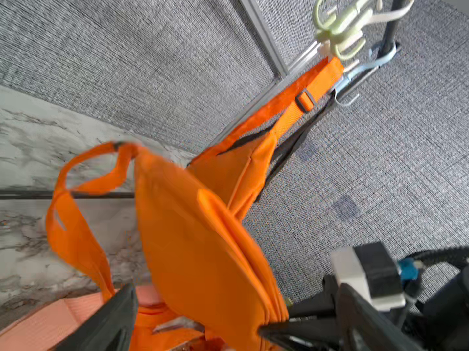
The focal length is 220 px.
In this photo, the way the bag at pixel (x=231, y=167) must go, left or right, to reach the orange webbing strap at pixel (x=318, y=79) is right.
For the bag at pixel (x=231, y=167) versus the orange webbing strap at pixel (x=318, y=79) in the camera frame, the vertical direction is down.
